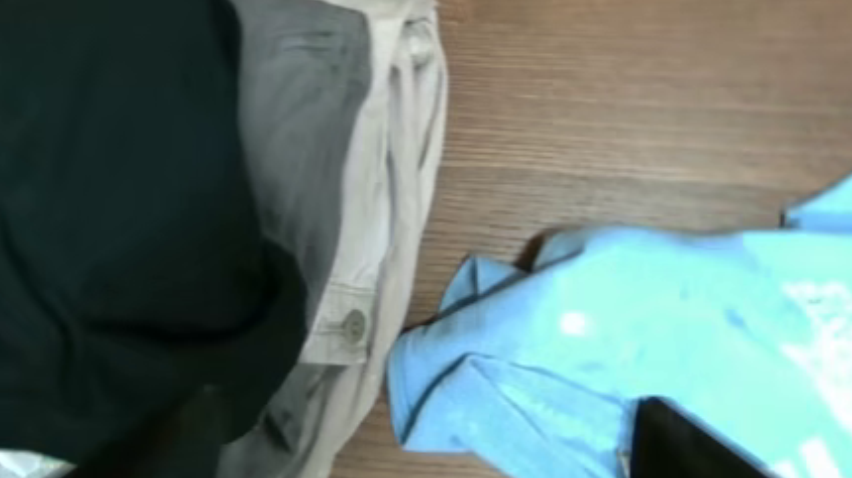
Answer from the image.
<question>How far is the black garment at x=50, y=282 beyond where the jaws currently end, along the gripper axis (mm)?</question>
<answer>That'd be 145 millimeters.</answer>
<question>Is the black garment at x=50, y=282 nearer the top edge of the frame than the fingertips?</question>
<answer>Yes.</answer>
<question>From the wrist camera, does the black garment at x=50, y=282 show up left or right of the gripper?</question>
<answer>Left, that's it.</answer>
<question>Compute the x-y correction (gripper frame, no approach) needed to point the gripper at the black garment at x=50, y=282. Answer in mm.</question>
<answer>You'd move 152 millimeters to the left and 74 millimeters down.</answer>
